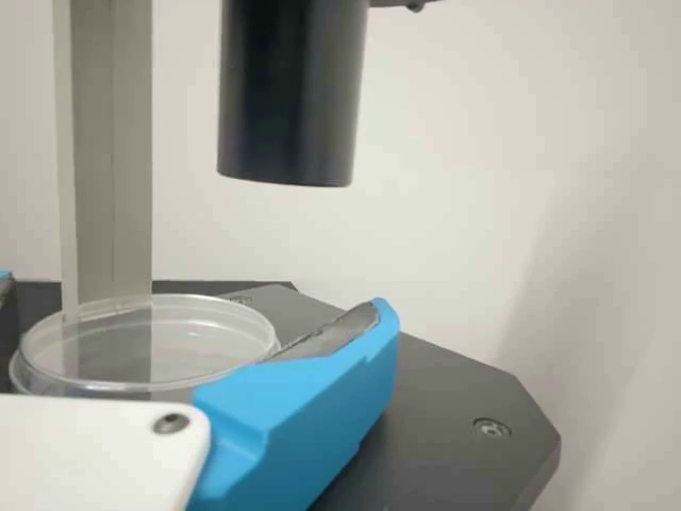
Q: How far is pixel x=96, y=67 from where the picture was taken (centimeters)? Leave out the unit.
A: 22
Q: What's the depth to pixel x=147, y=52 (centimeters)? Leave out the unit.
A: 23
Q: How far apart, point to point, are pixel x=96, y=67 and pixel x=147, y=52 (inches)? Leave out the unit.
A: 1
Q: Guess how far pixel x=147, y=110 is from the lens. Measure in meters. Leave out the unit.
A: 0.24
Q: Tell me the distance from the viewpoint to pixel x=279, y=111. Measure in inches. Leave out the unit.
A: 5
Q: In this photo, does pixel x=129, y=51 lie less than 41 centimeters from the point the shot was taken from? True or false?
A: True
